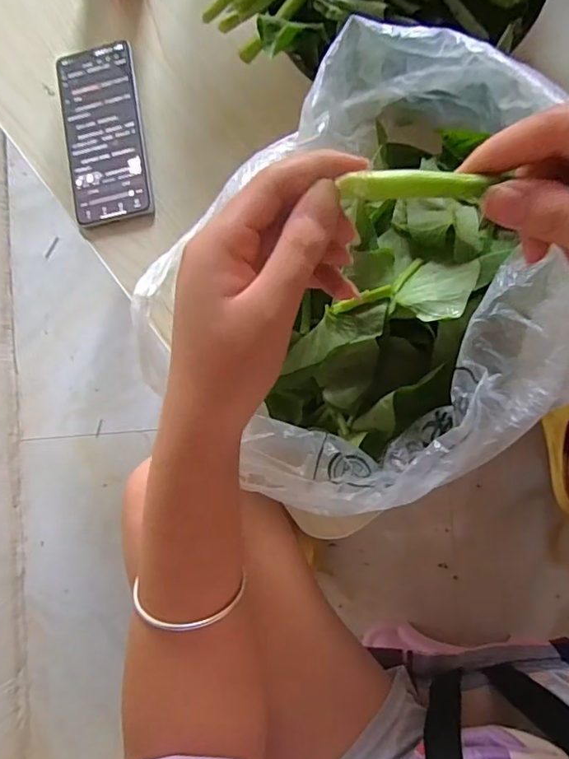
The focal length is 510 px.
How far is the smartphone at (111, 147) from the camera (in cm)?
46.9
